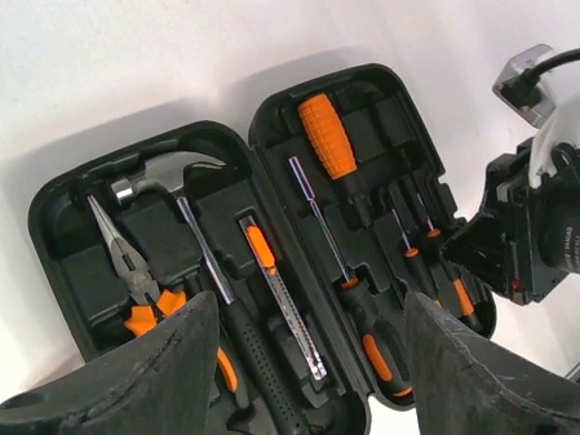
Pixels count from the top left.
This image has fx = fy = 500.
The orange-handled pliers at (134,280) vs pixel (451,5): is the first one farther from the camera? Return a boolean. false
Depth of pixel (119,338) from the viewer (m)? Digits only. 0.302
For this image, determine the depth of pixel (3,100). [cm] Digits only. 31.6
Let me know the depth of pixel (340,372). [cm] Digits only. 35.5
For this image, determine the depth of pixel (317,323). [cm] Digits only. 35.2
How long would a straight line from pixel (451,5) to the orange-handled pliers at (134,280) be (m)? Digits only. 0.396
